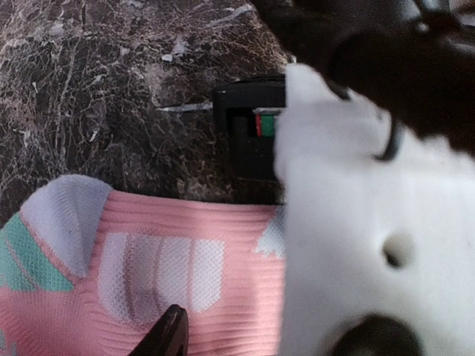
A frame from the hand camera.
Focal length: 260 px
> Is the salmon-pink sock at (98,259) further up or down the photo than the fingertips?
Up.
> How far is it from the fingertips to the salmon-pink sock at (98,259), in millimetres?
About 66 mm.
